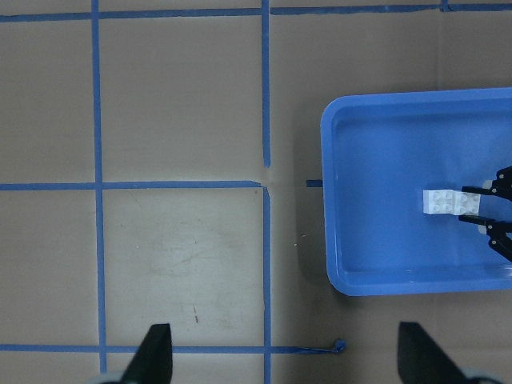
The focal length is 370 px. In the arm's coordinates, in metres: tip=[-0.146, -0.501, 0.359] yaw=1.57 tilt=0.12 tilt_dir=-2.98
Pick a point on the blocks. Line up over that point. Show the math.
Blocks: pixel (440, 203)
Going straight down, the gripper lands at: (274, 234)
Gap right in the picture ≈ 0.225 m
Gap up in the picture ≈ 0.040 m
Picture right, in the arm's axes = (cos(yaw), sin(yaw)) = (cos(1.57), sin(1.57)) = (0.001, 1.000)
Picture up, in the arm's axes = (-sin(yaw), cos(yaw)) = (-1.000, 0.001)
Move = gap right × picture right + gap up × picture up = 0.225 × (0.001, 1.000) + 0.040 × (-1.000, 0.001) = (-0.040, 0.225) m
New position = tip + move = (-0.146, -0.501) + (-0.040, 0.225) = (-0.186, -0.276) m
Distance to move = √((-0.040)² + 0.225²) = 0.229 m
Lined up before the move (within 0.02 m)? 0.229 ≥ 0.02, so no
